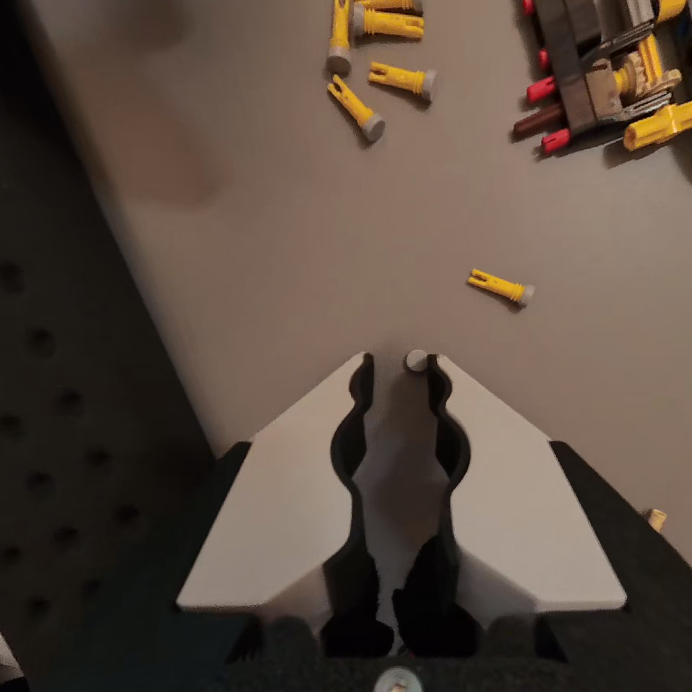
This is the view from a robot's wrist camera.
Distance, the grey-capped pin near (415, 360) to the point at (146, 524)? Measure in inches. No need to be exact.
Straight line: 4 inches.
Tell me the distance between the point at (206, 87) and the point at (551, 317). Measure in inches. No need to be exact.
Close to 6 inches.
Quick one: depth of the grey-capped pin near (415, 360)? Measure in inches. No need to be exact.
Its depth is about 6 inches.
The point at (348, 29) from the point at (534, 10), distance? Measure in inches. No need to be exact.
About 2 inches, straight-line.
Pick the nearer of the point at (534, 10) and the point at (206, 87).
The point at (534, 10) is nearer the lens.
